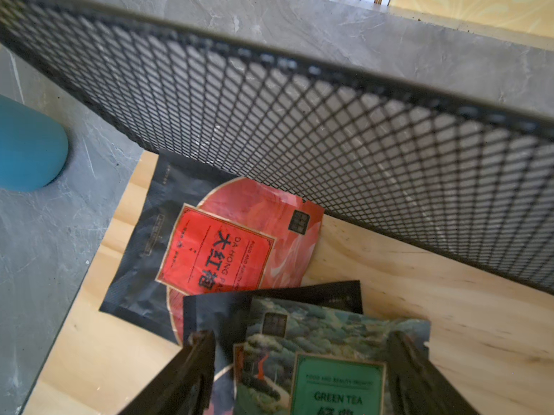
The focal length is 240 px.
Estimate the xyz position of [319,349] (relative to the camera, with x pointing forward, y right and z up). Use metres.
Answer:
(0.096, 0.018, -0.053)

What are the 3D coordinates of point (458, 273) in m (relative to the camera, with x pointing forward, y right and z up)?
(0.102, 0.082, -0.028)

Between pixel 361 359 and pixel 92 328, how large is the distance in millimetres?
124

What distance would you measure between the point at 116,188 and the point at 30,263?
13.3cm

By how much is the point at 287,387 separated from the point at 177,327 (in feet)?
0.18

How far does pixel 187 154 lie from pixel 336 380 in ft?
0.37

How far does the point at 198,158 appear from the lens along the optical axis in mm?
119

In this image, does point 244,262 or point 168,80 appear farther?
point 244,262

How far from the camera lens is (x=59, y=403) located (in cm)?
11.9

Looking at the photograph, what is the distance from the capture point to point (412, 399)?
0.245 ft

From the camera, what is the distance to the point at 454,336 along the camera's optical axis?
98 mm

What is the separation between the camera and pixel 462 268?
0.336 ft

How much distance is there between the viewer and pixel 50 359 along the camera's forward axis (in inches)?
4.84

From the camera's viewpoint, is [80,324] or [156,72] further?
[80,324]

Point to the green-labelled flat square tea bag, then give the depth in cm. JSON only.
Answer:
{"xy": [338, 365], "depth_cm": 9.4}

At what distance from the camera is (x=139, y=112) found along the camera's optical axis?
96 millimetres

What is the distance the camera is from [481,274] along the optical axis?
0.10 meters

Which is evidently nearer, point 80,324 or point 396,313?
point 396,313
